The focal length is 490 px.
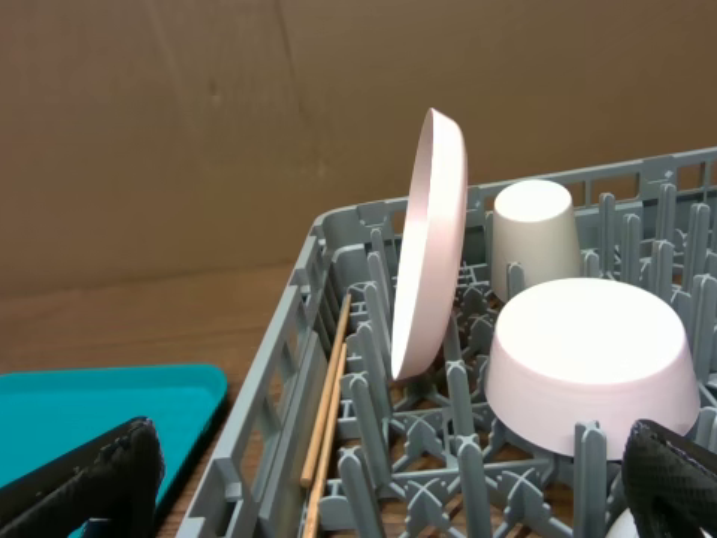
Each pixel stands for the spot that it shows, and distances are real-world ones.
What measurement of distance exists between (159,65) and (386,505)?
0.532 meters

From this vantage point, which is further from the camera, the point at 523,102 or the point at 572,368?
the point at 523,102

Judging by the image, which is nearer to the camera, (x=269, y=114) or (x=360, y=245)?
(x=360, y=245)

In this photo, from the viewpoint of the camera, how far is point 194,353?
49.9 centimetres

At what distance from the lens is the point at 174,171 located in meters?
0.630

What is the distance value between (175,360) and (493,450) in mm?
337

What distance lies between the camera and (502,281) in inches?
15.20

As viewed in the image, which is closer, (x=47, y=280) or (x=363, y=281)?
(x=363, y=281)

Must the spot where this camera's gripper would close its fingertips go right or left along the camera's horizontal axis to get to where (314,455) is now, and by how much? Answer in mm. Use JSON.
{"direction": "left", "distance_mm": 32}

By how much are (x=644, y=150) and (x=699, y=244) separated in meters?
0.185

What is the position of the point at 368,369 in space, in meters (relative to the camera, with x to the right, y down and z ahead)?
(0.007, 0.067, 0.322)

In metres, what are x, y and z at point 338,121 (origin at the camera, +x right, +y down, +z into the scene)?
(-0.023, -0.173, 0.571)

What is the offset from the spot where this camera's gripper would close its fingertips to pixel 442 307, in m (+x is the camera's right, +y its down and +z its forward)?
(0.040, -0.014, 0.166)

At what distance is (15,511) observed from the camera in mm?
63

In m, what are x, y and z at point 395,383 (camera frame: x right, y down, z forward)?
(0.029, 0.088, 0.374)

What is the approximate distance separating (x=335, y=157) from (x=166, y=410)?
0.335 meters

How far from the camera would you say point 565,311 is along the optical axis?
0.272 meters

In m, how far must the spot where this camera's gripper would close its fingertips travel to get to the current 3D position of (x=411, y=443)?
0.221

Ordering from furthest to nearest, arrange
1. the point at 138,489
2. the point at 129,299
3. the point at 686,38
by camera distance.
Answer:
the point at 129,299 > the point at 686,38 > the point at 138,489

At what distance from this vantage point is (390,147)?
0.576m

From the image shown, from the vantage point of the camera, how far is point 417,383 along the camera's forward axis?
1.158 feet

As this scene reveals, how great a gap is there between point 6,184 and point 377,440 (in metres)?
0.660

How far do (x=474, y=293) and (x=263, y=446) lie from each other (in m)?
0.232

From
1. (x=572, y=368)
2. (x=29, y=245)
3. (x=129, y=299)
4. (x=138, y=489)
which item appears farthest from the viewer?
(x=29, y=245)

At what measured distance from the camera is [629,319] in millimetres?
252

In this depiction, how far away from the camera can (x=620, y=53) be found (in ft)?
1.618

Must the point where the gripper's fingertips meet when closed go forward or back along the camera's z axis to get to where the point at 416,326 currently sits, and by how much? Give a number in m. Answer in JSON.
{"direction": "forward", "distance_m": 0.171}
